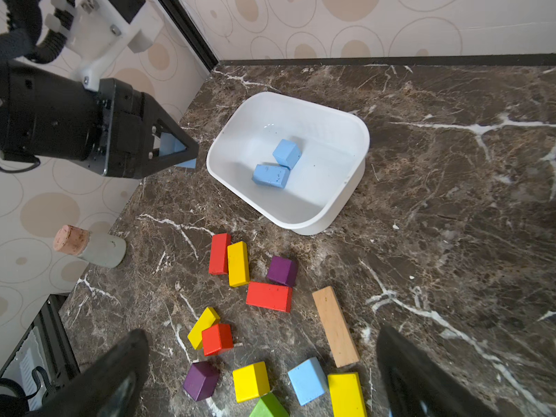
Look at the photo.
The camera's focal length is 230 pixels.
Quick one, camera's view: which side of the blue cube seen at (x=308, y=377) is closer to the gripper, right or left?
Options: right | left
left

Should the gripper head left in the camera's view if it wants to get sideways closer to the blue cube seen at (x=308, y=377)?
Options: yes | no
no

